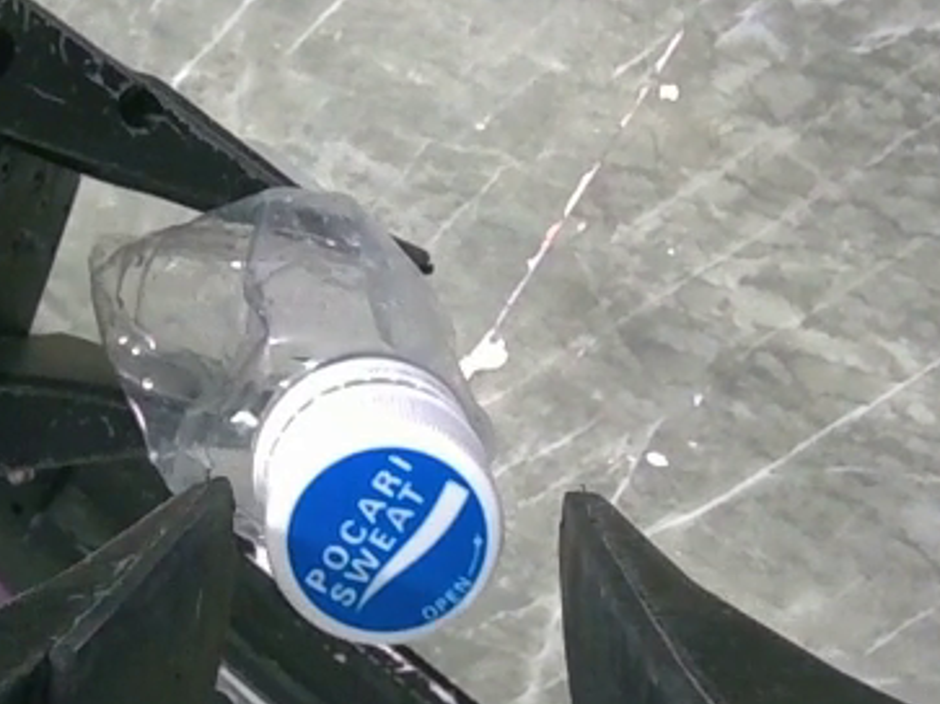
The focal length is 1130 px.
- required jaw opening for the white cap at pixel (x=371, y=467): 0.03 m
